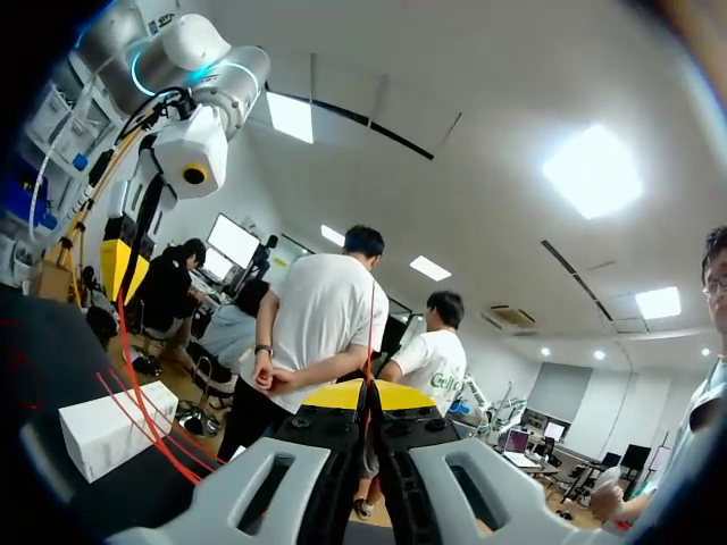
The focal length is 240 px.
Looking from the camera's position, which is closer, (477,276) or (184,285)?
(184,285)

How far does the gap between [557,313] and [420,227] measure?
2.331 metres

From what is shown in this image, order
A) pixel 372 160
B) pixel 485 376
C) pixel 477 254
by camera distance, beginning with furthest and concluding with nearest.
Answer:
1. pixel 485 376
2. pixel 477 254
3. pixel 372 160

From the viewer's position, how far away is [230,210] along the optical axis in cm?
332.4

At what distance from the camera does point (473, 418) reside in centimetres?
266.4

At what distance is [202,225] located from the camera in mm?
2836

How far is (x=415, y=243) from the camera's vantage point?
3294mm

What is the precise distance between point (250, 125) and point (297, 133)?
1.025m

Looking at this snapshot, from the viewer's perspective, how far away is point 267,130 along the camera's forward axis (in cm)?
246.4

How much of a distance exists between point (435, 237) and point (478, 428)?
2335 millimetres

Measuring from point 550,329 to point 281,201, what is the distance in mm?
5764

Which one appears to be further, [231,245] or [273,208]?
[273,208]

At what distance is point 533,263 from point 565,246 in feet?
1.726

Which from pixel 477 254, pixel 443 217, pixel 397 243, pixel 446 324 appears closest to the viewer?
pixel 446 324

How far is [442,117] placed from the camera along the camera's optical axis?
1.329 meters

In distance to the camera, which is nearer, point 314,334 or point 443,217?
point 314,334

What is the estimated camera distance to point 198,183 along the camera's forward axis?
6.85 inches

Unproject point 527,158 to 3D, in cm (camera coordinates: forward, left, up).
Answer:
(121.1, -106.7, 80.7)

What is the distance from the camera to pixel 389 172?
2218 mm

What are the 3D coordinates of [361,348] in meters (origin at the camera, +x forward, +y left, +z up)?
(0.913, 0.032, -0.276)

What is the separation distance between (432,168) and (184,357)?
2.740 m

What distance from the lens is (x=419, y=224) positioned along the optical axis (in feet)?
9.167

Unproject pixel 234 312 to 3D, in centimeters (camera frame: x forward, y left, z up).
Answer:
(118.6, 76.1, -19.7)
